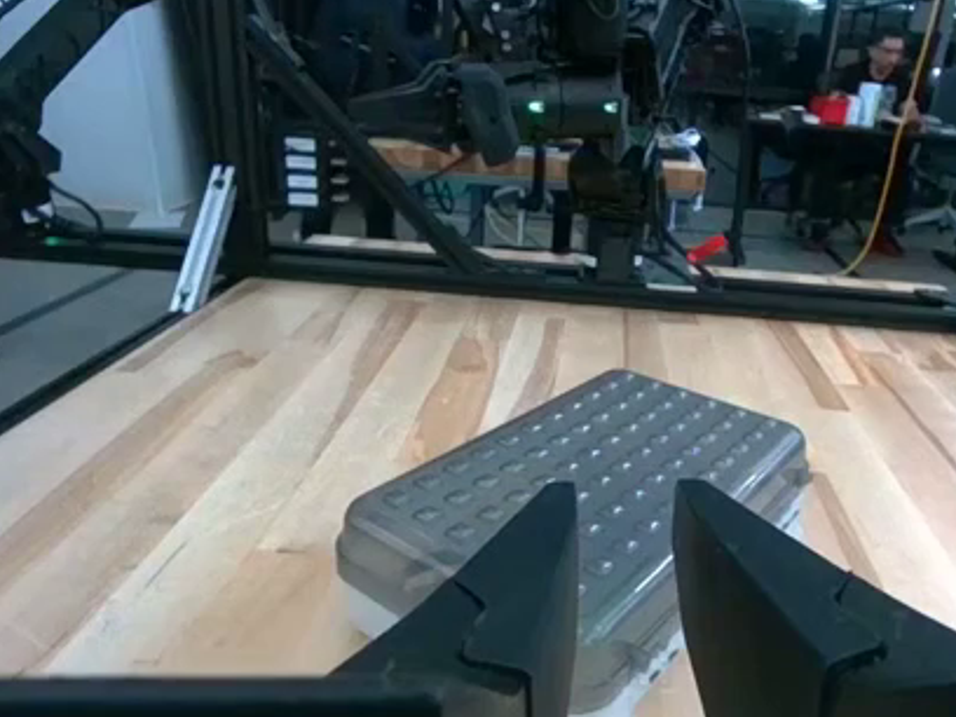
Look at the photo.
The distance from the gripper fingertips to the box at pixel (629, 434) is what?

0.267 m from the fingertips.

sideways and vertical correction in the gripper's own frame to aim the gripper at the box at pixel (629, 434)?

Shift 0.016 m right and 0.093 m down.

